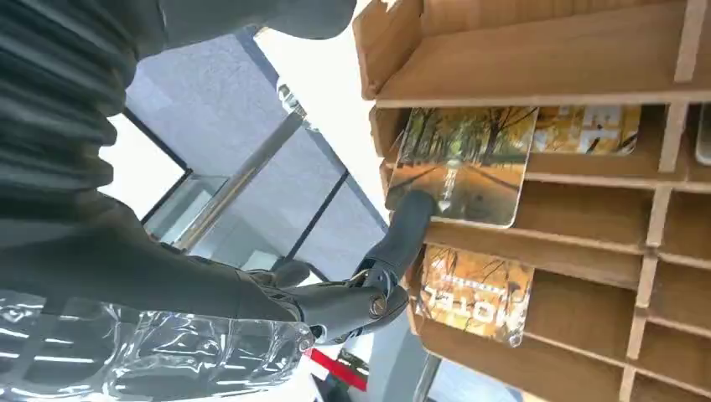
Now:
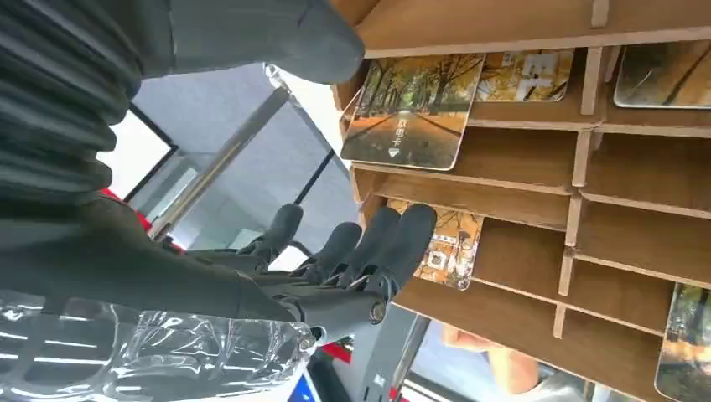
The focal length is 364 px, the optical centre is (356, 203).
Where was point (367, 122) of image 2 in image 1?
[412, 171]
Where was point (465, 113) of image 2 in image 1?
[522, 166]
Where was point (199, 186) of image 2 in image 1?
[216, 210]
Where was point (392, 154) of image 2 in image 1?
[443, 207]
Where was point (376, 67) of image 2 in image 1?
[418, 112]
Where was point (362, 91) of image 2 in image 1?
[404, 137]
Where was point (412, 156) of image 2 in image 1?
[465, 211]
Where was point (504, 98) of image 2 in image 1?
[564, 149]
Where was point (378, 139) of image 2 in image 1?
[426, 190]
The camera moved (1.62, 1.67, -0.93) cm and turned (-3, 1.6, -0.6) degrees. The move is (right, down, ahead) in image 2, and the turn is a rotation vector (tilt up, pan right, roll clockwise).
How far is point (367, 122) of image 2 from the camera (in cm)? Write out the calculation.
In image 1: (412, 171)
Lens distortion: small
Corrected for the turn = (412, 171) rotated by (3, -1.6, 0.6) degrees = (402, 152)
Disparity in x = 402 - 367 = 35 px
Pixels from centre = 402 - 356 = 46 px
Depth = (focal length × move right - pixels from centre × move ahead) / disparity = (364 × 1.62 - 46 × (-0.93)) / 35 = (589.68 - (-42.78)) / 35 = 632.46 / 35 = 18.1 cm
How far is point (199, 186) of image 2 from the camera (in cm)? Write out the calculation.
In image 1: (216, 210)
Lens distortion: small
Corrected for the turn = (216, 210) rotated by (3, -1.6, 0.6) degrees = (204, 189)
Disparity in x = 204 - 199 = 5 px, too small to triangulate
Depth by eye ≈ 109.2 cm
